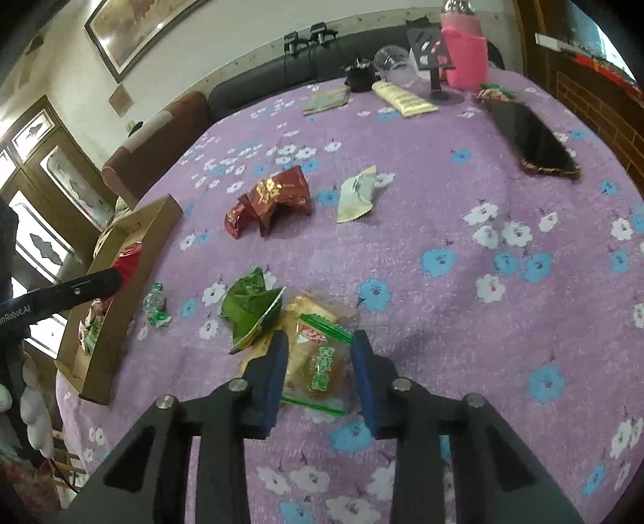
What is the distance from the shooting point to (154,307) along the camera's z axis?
0.204 m

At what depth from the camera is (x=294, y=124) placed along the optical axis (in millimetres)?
365

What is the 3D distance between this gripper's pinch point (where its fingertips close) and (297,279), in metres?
0.061

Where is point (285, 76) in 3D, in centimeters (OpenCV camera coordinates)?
(-19.8, -112.4, 108.3)

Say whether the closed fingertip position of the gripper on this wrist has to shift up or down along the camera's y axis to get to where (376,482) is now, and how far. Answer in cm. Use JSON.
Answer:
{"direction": "down", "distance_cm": 6.5}

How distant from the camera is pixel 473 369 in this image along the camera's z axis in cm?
10.3

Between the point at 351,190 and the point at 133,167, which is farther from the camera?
the point at 133,167

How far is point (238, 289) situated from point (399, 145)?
0.707ft

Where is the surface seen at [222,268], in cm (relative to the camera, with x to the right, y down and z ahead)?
(-9.0, -0.4, 21.6)

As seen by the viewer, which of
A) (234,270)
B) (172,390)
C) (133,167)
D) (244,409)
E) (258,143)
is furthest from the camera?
(133,167)

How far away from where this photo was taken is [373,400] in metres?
0.072

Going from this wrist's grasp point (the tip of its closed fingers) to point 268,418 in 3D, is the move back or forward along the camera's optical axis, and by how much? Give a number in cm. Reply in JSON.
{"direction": "back", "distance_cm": 6.1}

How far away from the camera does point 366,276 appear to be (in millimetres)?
160

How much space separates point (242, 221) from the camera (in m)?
0.233

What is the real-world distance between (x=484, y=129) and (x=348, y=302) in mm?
254

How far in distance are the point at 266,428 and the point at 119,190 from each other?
1.579 metres

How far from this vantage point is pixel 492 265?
12.8 cm

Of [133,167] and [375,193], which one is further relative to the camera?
[133,167]

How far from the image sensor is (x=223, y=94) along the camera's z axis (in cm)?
122.2

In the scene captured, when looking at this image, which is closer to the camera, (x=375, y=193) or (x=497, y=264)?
(x=497, y=264)

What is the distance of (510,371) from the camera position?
0.092 metres

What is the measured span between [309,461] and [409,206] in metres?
0.185

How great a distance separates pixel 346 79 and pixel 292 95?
0.186 meters

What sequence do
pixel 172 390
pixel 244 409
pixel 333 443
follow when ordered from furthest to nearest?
pixel 172 390
pixel 333 443
pixel 244 409

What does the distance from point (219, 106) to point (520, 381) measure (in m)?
1.831

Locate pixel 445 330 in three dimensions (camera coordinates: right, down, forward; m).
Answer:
(0.069, 0.032, 0.121)

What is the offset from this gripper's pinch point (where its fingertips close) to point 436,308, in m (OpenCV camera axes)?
(0.065, -0.016, 0.000)
